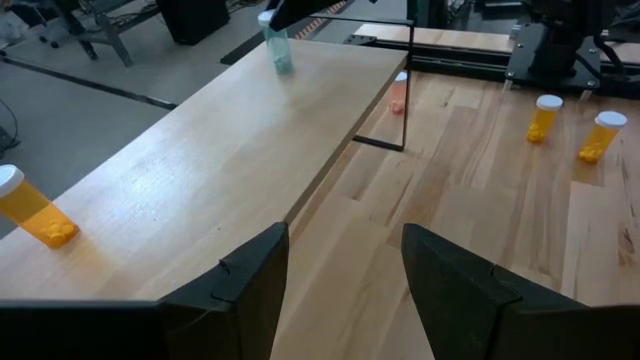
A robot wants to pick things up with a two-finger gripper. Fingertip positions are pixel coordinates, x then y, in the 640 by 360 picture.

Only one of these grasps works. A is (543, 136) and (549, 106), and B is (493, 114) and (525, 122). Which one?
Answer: A

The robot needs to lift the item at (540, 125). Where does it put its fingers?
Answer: [[522, 115], [562, 124]]

